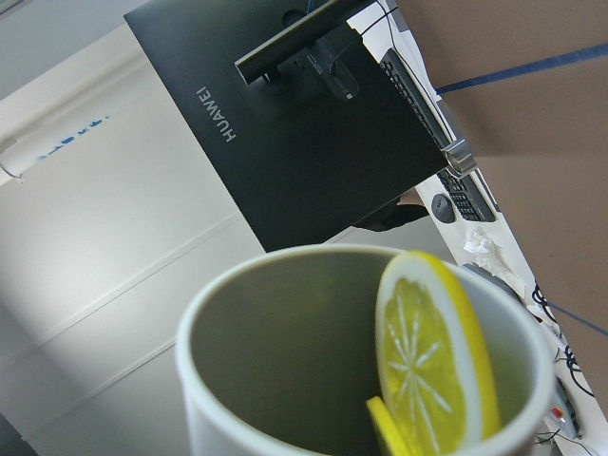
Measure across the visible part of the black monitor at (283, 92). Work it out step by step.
Actual size ≈ 31.1 cm
Edge pixels: (200, 144), (362, 44)
Apparent size = √((362 - 200)² + (144 - 44)²) = 190 px
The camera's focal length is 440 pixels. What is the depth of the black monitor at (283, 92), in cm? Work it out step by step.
Distance = focal length · actual size / apparent size = 440 · 31.1 / 190 = 72.0 cm
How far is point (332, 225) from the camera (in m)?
0.67
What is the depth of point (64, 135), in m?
2.11
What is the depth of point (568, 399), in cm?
123.5
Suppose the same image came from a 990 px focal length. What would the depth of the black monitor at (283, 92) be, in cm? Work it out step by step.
Distance = focal length · actual size / apparent size = 990 · 31.1 / 190 = 162.0 cm
